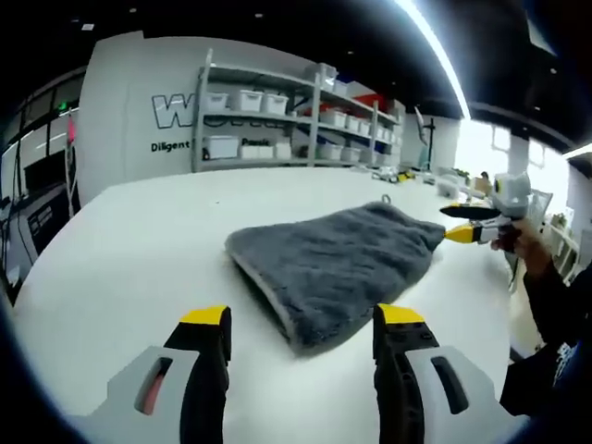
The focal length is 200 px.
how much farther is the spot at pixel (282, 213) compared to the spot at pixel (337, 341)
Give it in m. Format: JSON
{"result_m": 0.28}
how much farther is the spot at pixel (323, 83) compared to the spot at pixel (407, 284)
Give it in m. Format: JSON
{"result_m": 2.38}
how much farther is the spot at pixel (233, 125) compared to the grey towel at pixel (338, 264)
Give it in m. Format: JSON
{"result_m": 2.37}
